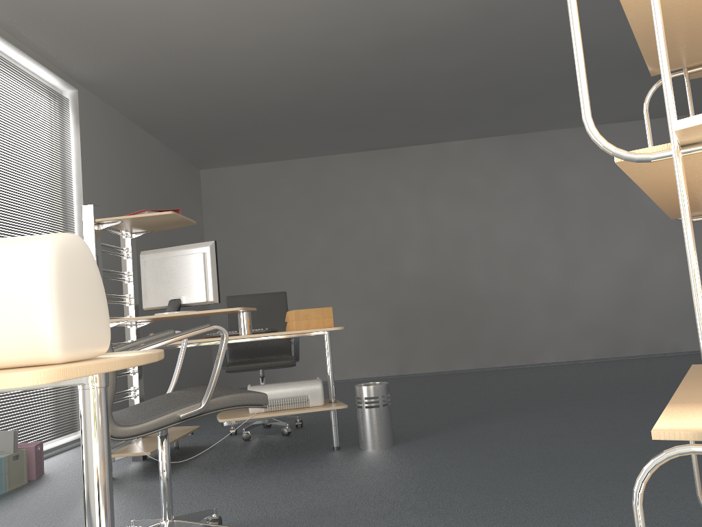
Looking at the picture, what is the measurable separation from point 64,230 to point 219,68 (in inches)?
72.9

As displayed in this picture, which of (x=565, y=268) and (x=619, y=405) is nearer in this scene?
(x=619, y=405)

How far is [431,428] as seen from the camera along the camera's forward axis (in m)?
4.07

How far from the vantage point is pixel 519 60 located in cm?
555

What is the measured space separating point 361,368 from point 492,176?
9.89 feet

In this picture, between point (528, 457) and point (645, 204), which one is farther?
point (645, 204)

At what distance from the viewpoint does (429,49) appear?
5.17 meters

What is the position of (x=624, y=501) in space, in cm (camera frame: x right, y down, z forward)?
(101, 88, 226)

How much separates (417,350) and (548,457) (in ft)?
15.7

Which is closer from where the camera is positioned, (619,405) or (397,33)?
(619,405)

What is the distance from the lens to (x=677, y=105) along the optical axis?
7.31 meters

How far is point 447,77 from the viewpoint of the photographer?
19.0ft

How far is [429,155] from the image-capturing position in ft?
26.3

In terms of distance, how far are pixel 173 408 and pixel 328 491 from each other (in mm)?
1059

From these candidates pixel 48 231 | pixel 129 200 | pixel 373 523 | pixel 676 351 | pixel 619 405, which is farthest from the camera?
pixel 676 351

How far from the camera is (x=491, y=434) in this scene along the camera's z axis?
369 cm

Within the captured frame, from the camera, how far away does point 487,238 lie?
784 cm

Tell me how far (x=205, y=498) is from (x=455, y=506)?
46.5 inches

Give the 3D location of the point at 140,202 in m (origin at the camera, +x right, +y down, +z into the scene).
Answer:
(-2.16, -0.62, 6.24)

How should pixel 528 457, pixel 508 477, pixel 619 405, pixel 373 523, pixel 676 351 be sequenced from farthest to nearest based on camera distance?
1. pixel 676 351
2. pixel 619 405
3. pixel 528 457
4. pixel 508 477
5. pixel 373 523

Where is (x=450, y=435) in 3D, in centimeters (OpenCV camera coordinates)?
(62, 107, 378)

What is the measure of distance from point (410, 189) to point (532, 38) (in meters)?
3.10

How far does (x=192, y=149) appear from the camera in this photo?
290 inches
